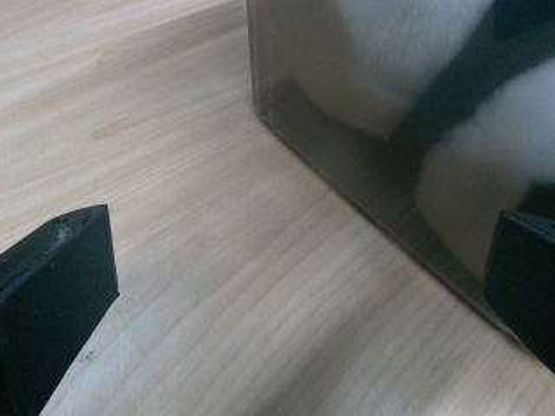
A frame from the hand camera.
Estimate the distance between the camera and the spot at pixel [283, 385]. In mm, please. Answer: 133
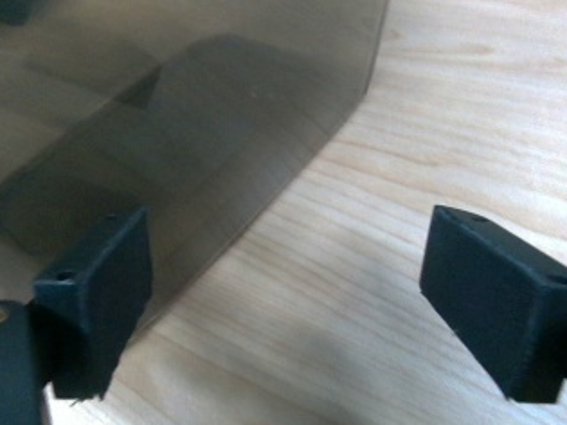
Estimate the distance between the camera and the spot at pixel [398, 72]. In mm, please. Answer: 218
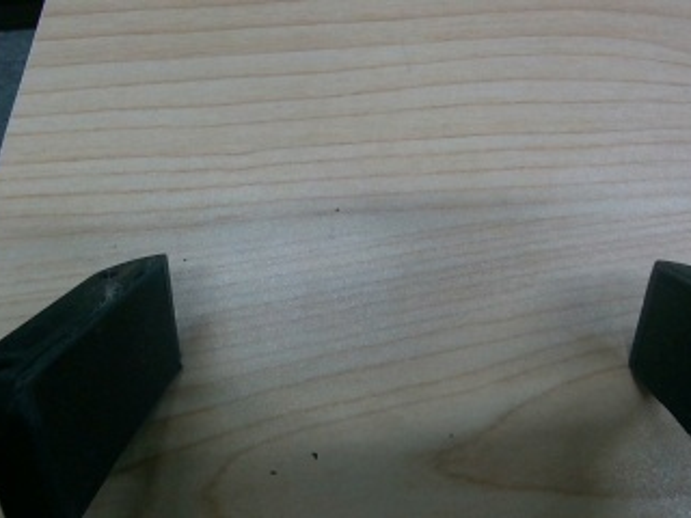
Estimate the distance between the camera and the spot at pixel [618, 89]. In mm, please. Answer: 125
